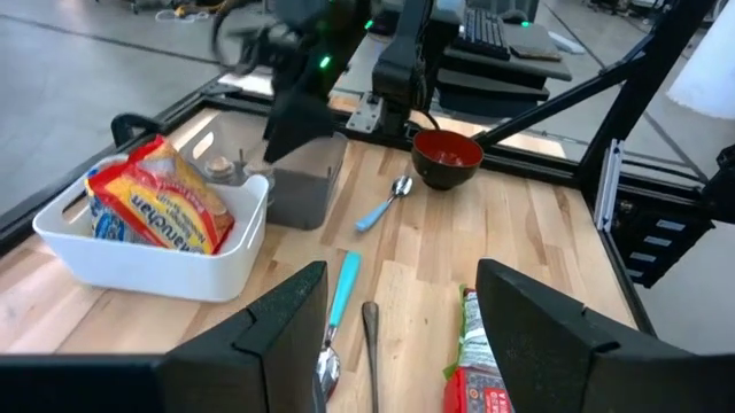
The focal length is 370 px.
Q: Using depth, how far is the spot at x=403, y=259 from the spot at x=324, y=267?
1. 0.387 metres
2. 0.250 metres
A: 1.
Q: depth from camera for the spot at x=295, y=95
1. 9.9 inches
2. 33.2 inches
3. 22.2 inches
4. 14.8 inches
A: 4.
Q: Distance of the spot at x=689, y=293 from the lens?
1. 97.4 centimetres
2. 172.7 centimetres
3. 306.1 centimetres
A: 2.
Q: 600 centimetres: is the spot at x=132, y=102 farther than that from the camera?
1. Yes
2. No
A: 2.
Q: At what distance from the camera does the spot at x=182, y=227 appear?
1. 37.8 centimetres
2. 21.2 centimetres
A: 1.
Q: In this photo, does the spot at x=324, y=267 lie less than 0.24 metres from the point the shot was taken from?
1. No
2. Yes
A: 2.
